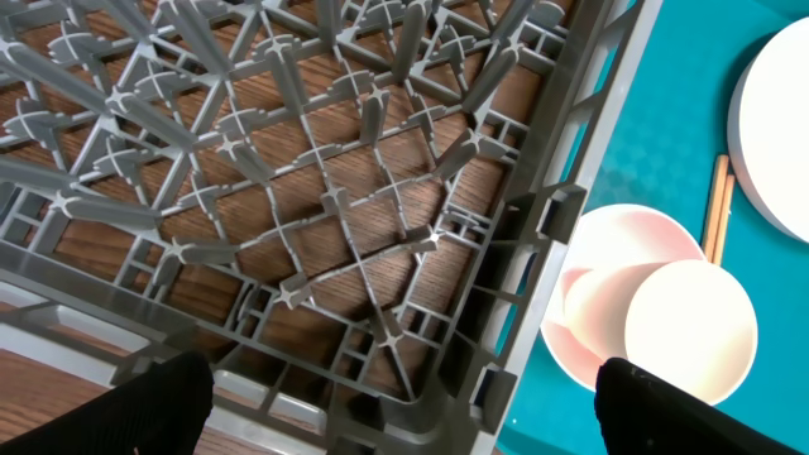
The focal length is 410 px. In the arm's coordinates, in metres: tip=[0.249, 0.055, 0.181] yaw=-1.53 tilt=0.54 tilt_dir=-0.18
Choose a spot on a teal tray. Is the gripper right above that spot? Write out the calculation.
Teal tray: pixel (712, 33)
Where the gripper would land: (368, 298)
Gap right in the picture ≈ 0.270 m
Gap up in the picture ≈ 0.206 m
Picture right, in the arm's axes = (cos(yaw), sin(yaw)) = (cos(-1.53), sin(-1.53)) = (0.041, -0.999)
Picture up, in the arm's axes = (-sin(yaw), cos(yaw)) = (0.999, 0.041)
Move = gap right × picture right + gap up × picture up = 0.270 × (0.041, -0.999) + 0.206 × (0.999, 0.041) = (0.217, -0.261) m
New position = tip + move = (0.249, 0.055) + (0.217, -0.261) = (0.466, -0.206) m
Distance to move = √(0.217² + (-0.261)²) = 0.339 m
Lined up (within 0.02 m)? 0.339 ≥ 0.02, so no
